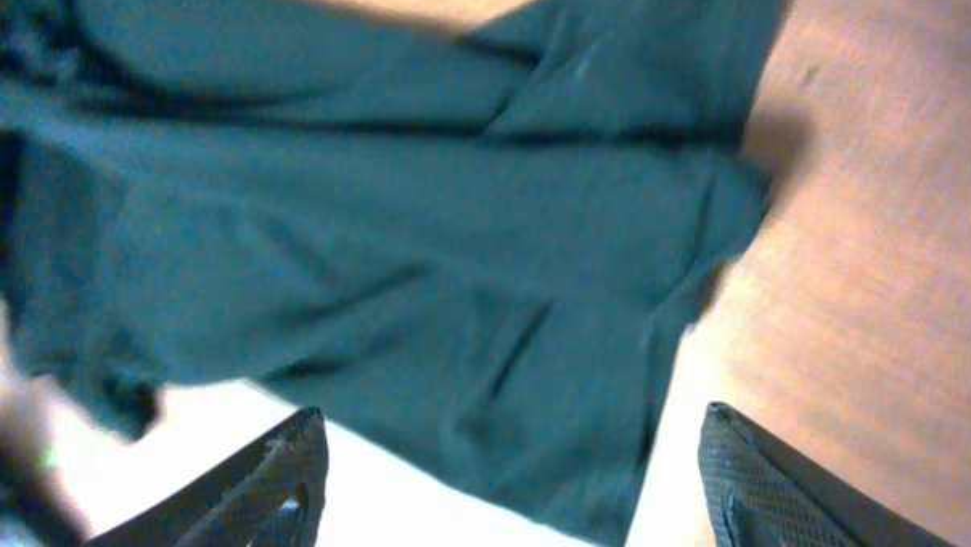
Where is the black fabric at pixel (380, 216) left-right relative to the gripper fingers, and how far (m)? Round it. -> 0.07 meters to the left
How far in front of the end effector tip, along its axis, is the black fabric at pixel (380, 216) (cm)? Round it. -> 20 centimeters
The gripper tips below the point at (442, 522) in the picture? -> no
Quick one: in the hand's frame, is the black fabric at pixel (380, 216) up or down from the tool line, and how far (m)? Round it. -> 0.03 meters down
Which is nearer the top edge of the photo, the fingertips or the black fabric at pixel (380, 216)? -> the black fabric at pixel (380, 216)
